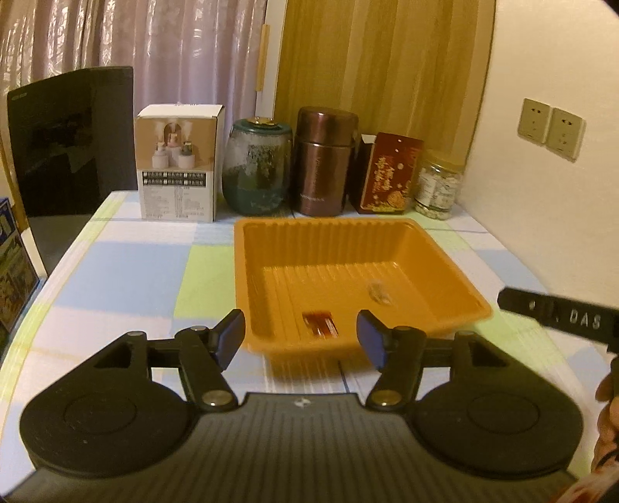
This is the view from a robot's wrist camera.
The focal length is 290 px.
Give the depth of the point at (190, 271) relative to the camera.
14.3 in
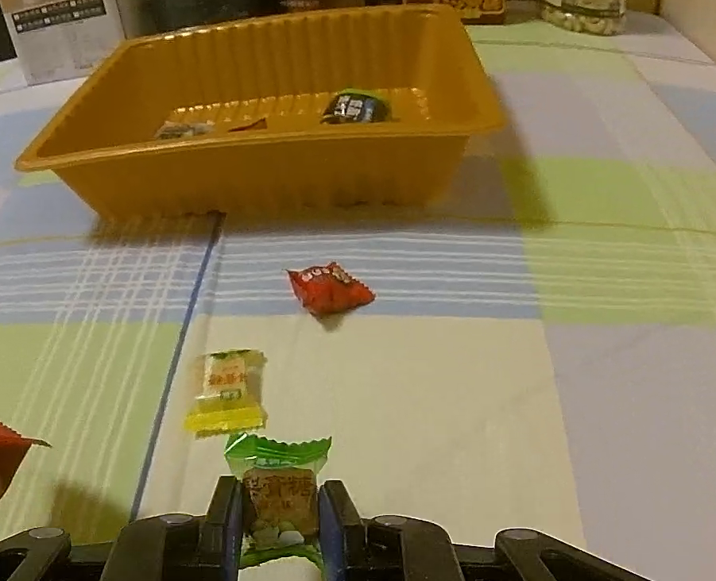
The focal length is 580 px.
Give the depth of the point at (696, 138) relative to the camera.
15.7 in
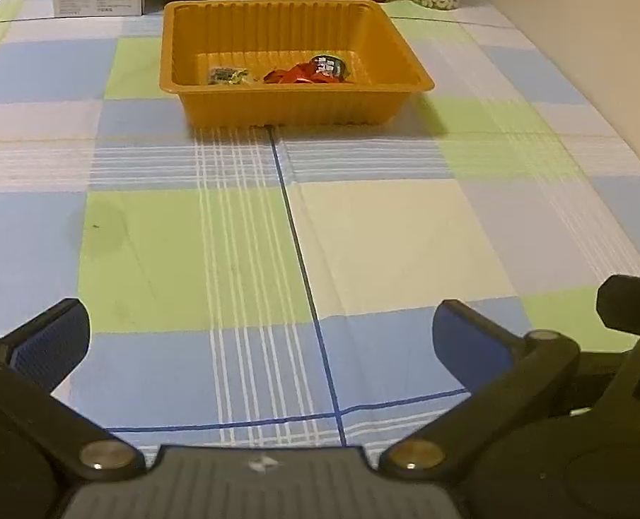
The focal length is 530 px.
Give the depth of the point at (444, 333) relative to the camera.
5.4 in
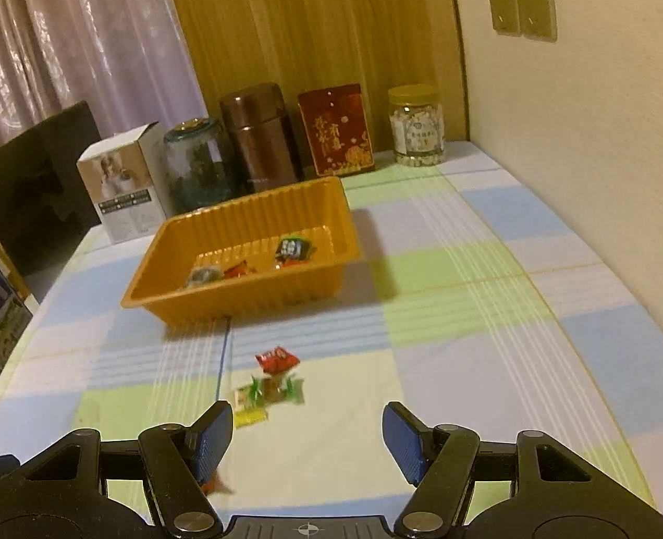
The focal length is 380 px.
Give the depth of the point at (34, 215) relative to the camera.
31.1 in
